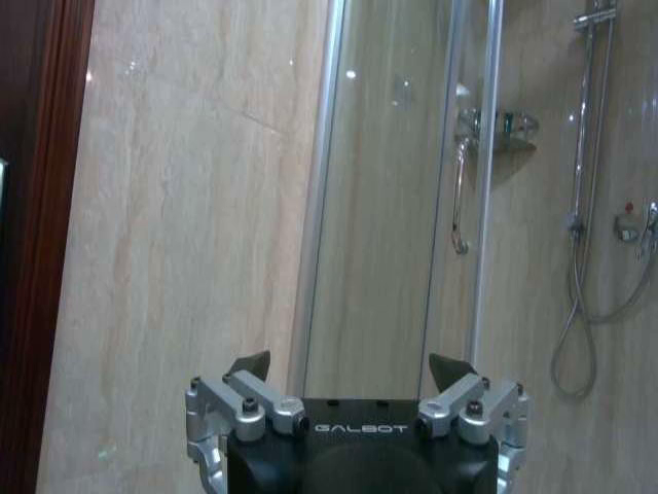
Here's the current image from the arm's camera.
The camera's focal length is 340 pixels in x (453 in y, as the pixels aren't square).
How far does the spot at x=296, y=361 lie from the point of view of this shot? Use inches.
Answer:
approx. 32.8 in
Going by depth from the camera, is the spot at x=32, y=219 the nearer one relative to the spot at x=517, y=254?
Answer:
yes
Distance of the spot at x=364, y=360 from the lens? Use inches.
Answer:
approx. 27.5 in
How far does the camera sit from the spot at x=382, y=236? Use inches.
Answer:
approx. 27.6 in
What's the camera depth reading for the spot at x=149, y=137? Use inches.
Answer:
approx. 25.4 in
